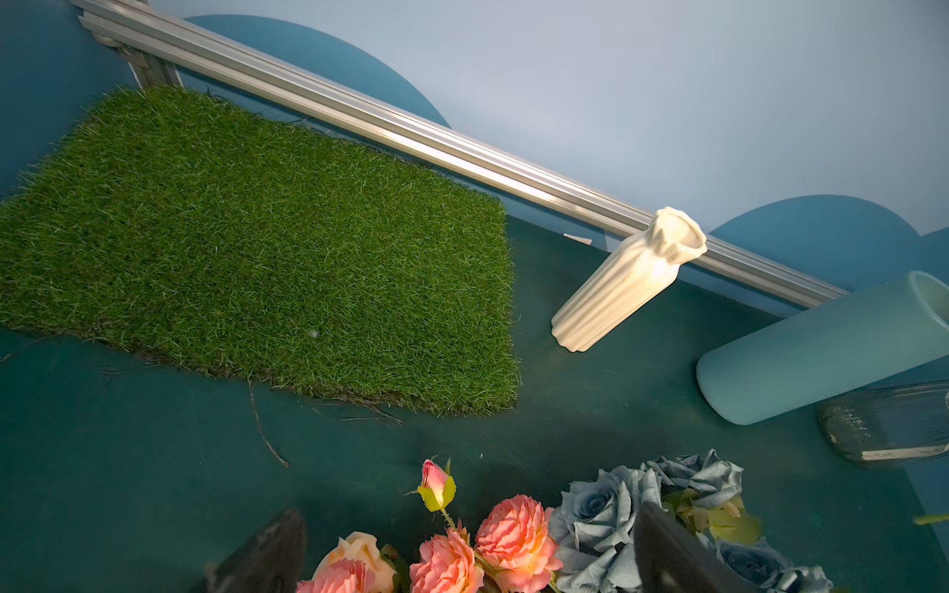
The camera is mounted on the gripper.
Going from the top of the image toward the bottom, which do you get to later: the pink bloom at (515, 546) or the white ribbed vase?
(A) the white ribbed vase (B) the pink bloom
B
To slide the white ribbed vase away from the centre of the photo, which side of it should you push on, left or right?
(A) right (B) left
B
